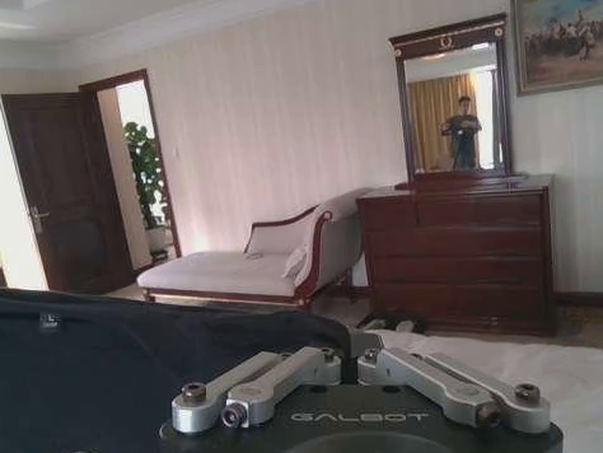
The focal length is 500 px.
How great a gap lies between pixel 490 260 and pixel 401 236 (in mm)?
563

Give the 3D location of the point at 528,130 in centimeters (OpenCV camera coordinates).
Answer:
(144.4, -61.2, 310.9)

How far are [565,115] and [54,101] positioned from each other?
4330 mm

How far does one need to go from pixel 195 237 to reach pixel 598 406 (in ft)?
12.95

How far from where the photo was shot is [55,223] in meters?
4.69

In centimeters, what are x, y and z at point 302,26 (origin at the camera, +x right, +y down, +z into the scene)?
(0.6, -149.1, 369.7)

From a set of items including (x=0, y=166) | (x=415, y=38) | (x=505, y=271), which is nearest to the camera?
(x=505, y=271)

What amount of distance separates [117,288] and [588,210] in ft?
14.03

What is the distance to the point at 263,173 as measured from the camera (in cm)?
416.5

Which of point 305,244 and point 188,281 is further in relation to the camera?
point 188,281

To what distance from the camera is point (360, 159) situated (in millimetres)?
3713

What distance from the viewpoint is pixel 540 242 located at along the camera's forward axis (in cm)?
277.5

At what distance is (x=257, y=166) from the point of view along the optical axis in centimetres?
417.7

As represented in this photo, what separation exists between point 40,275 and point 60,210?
626mm

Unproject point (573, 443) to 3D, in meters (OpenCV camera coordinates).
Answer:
(0.564, 0.451, 1.006)

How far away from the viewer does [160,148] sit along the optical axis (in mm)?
4588

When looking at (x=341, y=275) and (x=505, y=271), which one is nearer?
(x=505, y=271)

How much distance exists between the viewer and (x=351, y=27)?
3519mm

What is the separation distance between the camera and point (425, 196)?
304.2 cm

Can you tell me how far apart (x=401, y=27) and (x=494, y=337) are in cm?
211.7

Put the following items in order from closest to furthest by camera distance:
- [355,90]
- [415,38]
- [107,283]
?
[415,38] → [355,90] → [107,283]

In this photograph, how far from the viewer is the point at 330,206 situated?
10.180 feet

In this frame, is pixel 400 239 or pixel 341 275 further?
pixel 341 275
